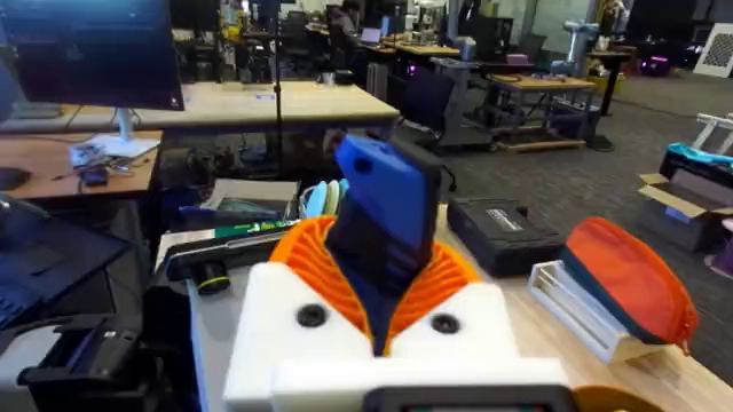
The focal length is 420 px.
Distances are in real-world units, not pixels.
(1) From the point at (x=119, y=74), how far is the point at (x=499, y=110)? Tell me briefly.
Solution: Roughly 3.84 m.
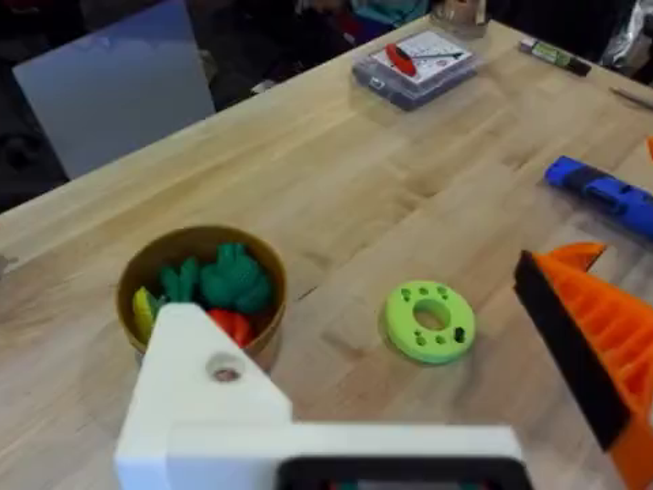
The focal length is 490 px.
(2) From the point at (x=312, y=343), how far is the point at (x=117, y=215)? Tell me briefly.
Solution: Roughly 0.28 m.
